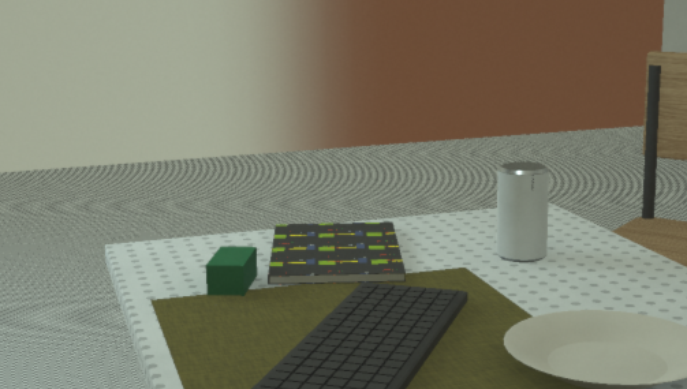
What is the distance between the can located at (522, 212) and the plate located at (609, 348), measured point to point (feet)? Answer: Just about 1.1ft.
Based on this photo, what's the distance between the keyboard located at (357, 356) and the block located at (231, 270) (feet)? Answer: Roughly 0.9ft.
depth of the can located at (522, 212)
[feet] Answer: Around 4.6ft.
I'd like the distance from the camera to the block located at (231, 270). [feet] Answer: That's 4.3ft.
